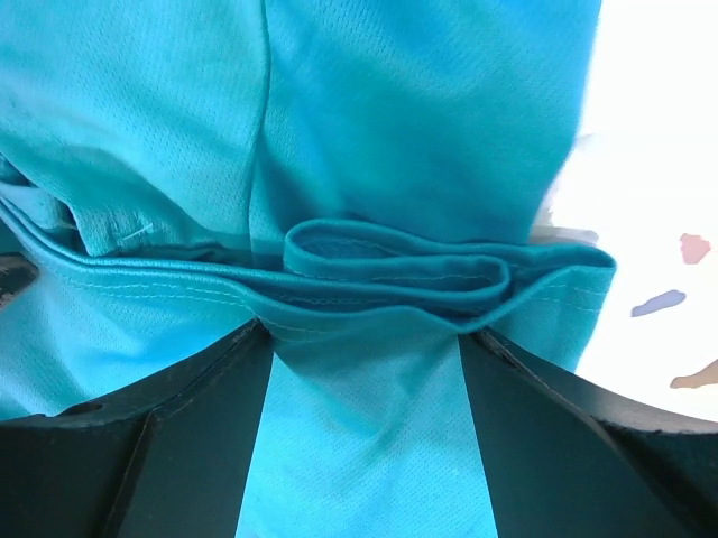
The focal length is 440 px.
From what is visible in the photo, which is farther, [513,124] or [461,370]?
[461,370]

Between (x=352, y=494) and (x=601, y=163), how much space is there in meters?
0.14

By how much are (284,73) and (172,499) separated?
94mm

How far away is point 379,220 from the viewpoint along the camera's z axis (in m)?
0.12

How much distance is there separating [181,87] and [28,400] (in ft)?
0.51

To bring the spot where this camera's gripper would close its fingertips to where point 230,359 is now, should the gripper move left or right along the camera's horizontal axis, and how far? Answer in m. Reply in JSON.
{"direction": "left", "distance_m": 0.032}

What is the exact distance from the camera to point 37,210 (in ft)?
0.43

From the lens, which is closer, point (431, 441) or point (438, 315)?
point (438, 315)

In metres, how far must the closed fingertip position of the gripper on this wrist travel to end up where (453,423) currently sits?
0.05

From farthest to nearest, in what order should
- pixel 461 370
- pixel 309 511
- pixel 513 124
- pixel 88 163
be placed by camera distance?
pixel 309 511 → pixel 461 370 → pixel 88 163 → pixel 513 124

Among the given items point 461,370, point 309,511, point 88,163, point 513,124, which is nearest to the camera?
point 513,124

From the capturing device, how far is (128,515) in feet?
0.22

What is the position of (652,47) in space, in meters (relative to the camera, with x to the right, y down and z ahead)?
(0.070, -0.056, 0.107)

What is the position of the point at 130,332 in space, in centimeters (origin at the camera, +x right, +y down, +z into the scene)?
(-8.3, 2.0, 15.4)

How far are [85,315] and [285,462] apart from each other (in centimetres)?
9.3

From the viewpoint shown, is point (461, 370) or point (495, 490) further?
point (461, 370)

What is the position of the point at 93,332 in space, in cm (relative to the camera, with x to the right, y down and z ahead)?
(-10.1, 2.1, 16.1)

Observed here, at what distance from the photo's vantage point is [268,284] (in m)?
0.13

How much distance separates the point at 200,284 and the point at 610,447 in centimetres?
11.4

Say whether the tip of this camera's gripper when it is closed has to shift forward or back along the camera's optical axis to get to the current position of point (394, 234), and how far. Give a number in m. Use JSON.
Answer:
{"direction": "back", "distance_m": 0.027}

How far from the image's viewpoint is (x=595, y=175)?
0.404 feet

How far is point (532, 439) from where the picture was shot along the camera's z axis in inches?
3.37

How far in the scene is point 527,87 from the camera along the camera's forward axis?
9.5cm

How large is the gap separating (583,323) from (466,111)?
7.6 centimetres

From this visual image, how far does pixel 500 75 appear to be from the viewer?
9.5cm

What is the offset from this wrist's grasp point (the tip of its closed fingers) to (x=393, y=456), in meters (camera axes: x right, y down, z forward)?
(0.011, 0.048, 0.012)

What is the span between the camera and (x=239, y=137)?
0.12 metres
